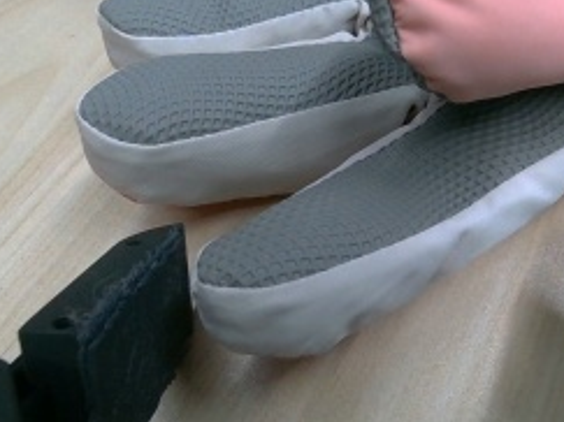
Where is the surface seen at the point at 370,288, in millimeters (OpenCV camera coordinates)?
(15, 13, 84)

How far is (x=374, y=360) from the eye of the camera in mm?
98

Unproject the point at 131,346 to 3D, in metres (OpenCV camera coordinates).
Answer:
(-0.021, 0.019, 0.073)

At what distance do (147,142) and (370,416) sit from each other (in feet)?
0.21

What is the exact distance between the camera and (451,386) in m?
0.09

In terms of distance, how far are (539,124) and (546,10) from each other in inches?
0.99

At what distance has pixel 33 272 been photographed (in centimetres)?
11.6

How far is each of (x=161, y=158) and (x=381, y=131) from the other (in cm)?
4.2

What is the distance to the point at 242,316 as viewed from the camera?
0.264 feet

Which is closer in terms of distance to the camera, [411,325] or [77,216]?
[411,325]

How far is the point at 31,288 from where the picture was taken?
0.11 metres

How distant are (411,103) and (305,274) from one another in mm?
41

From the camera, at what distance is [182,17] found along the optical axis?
0.371 ft

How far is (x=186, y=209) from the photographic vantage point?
0.12 m

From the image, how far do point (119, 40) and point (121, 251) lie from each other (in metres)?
0.05

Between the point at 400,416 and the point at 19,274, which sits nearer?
the point at 400,416

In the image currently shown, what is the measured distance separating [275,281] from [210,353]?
0.03 m

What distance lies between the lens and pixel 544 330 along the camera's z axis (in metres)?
0.10

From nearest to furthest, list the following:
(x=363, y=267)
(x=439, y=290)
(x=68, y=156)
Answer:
(x=363, y=267), (x=439, y=290), (x=68, y=156)

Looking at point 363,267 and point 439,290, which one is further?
point 439,290

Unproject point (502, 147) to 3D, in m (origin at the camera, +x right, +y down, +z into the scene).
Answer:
(0.041, -0.012, 0.090)

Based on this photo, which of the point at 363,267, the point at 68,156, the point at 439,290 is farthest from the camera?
the point at 68,156

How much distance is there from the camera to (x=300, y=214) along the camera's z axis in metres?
0.09
